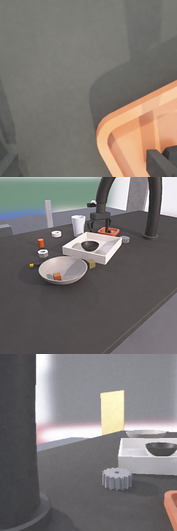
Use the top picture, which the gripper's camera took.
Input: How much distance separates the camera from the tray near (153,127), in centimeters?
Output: 15.0 centimeters.
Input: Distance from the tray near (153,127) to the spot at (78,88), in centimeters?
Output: 7.1 centimeters.
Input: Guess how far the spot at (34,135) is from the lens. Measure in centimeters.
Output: 15.3 centimeters.
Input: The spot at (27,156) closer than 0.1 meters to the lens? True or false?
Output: False.
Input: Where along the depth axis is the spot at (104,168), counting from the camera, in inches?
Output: 6.2 inches.
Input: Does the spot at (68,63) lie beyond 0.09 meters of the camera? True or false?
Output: True.
